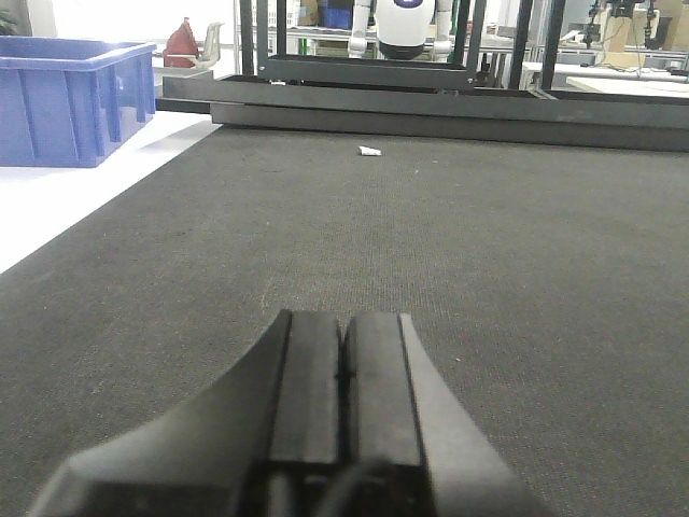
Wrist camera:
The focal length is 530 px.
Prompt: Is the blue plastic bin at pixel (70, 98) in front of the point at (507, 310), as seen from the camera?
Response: Nope.

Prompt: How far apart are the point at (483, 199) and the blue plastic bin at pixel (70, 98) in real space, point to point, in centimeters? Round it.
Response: 60 centimeters.

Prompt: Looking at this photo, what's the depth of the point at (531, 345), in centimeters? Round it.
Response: 37 centimeters.

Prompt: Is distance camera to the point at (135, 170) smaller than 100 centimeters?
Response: Yep.

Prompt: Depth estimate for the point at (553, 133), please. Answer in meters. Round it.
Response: 0.94 meters.

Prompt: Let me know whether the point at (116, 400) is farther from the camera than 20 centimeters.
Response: Yep.

